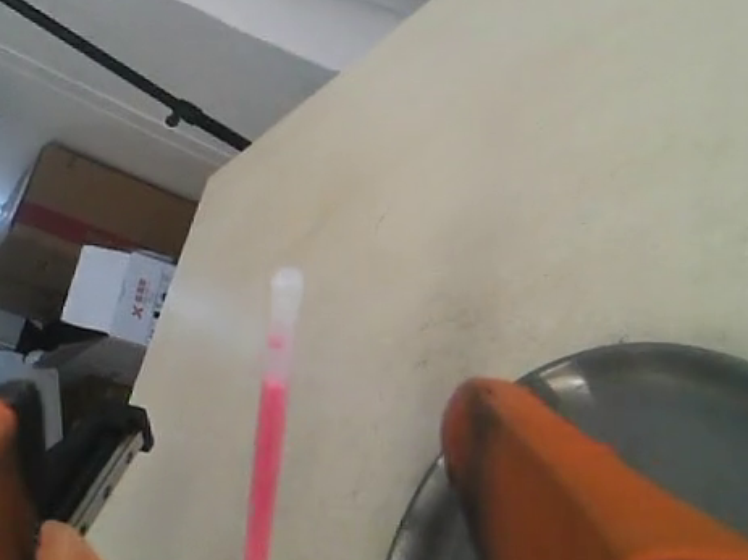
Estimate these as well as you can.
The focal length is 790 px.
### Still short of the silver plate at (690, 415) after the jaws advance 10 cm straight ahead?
yes

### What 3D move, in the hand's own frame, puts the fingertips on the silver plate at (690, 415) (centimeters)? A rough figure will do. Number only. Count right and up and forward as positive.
[17, -10, 16]

